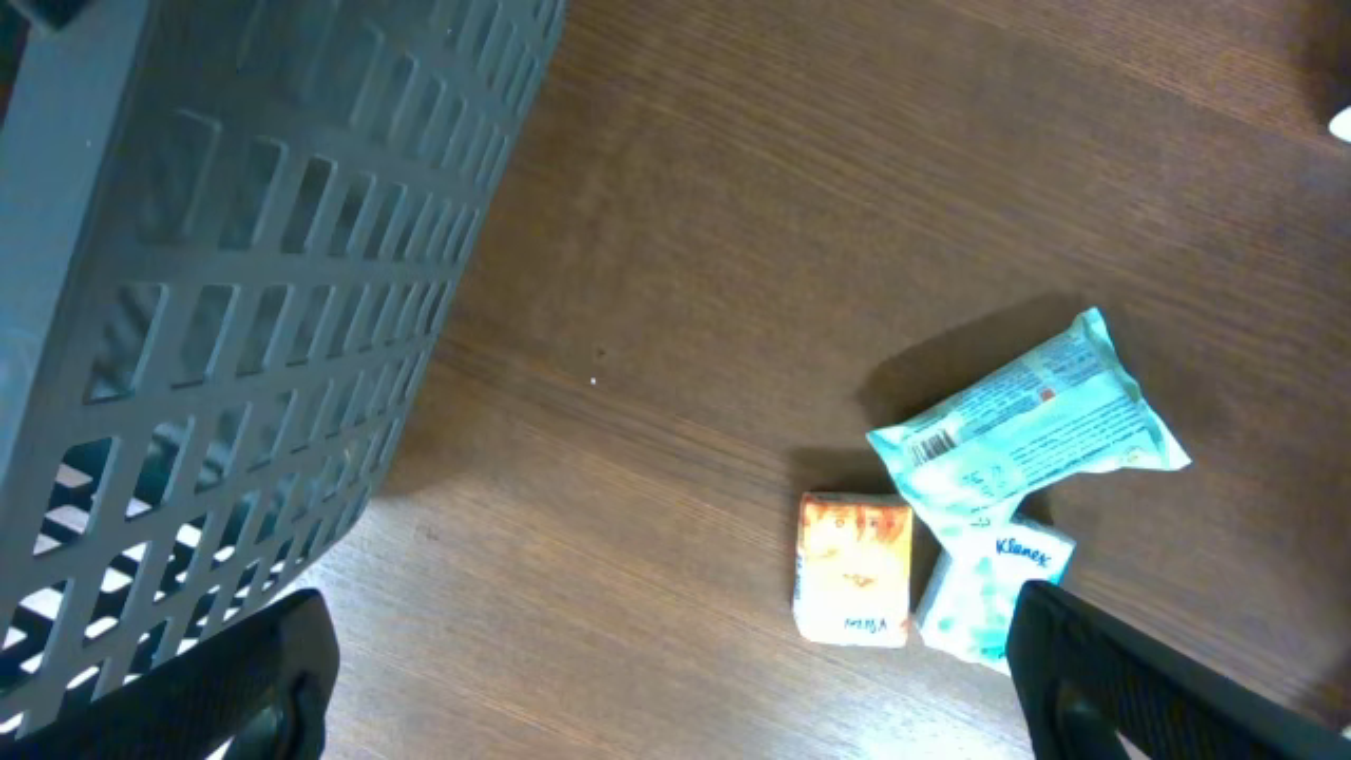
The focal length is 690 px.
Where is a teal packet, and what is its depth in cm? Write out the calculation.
Location: (1052, 421)
Edge pixels: (916, 512), (1139, 386)
Size in the image = sqrt((1139 - 916)**2 + (512 - 386)**2) = 256 px
Physical size ~ 11.6 cm
Depth = focal length * physical size / size in the image = 690 * 11.6 / 256 = 31.3 cm
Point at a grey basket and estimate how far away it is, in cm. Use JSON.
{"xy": [256, 146], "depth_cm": 16.5}
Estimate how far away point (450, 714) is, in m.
0.40
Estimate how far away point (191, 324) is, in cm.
17.4
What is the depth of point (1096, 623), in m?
0.08
